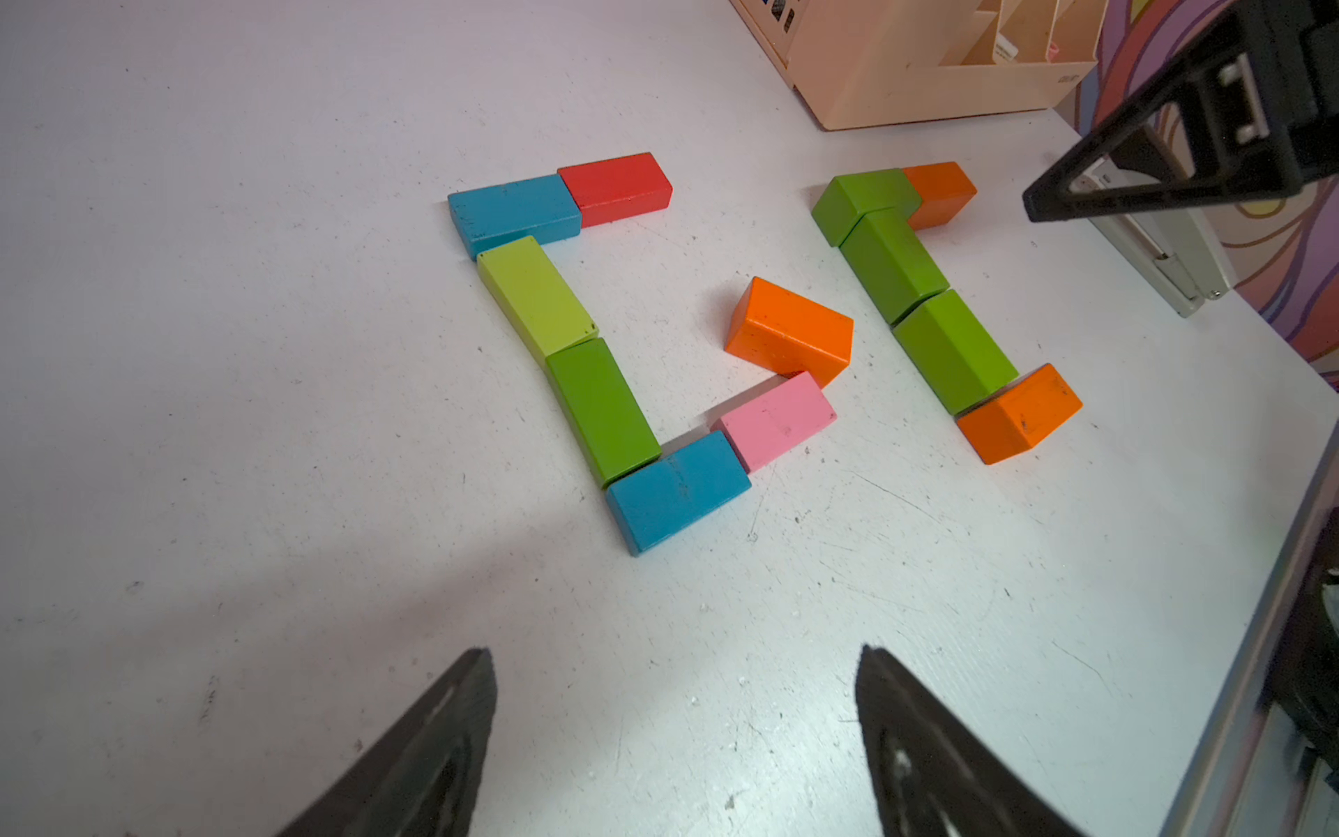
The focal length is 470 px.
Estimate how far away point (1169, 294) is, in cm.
39.6
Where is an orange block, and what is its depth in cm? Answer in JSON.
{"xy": [788, 335], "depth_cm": 23.5}
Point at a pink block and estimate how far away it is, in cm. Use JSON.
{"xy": [788, 413], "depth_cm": 23.2}
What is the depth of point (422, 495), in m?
0.189
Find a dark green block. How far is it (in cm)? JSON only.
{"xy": [621, 446], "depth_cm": 20.4}
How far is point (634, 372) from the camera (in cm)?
23.7
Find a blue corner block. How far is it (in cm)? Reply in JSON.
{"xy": [667, 495], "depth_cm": 19.9}
